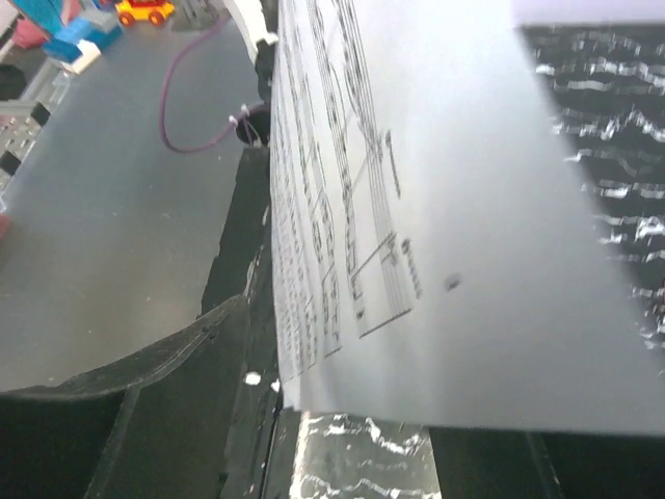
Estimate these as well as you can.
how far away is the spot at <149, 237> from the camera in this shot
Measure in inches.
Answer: 22.1 in
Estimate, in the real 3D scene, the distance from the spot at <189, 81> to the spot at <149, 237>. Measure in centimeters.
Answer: 31.7 cm
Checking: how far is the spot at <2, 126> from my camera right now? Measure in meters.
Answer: 0.697 m
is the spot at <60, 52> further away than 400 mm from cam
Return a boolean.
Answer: true
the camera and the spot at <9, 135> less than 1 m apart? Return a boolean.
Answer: true
